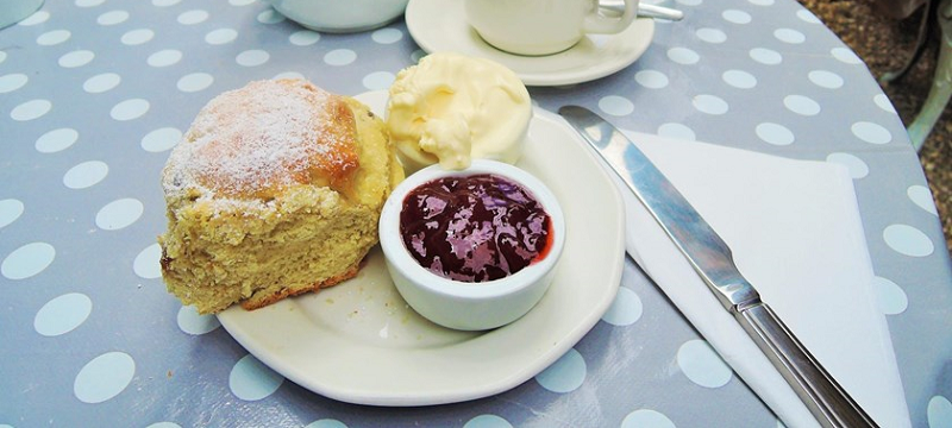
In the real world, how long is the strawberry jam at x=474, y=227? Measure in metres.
0.061 m

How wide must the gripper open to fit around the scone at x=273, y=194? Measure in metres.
0.088 m

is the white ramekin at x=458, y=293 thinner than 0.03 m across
Nope

